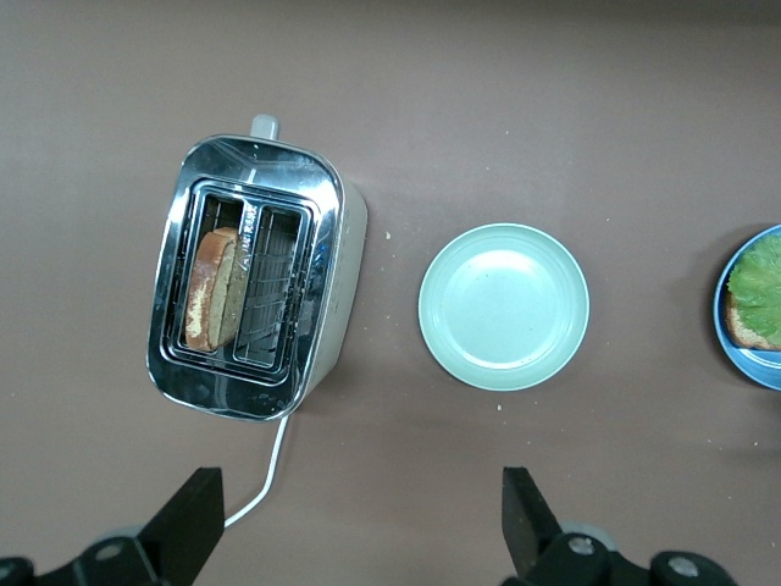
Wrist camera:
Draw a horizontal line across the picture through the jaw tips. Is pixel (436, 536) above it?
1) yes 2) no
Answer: 2)
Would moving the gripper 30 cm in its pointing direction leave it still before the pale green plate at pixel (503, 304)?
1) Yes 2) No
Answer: 1)
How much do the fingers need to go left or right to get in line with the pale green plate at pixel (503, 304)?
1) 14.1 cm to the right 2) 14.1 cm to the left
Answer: 1)
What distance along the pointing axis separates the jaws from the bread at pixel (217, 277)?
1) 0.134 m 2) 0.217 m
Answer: 2)
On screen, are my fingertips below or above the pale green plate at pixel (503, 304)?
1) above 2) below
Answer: 2)
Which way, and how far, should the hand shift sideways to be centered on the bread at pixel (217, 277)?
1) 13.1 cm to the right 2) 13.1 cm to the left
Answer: 2)
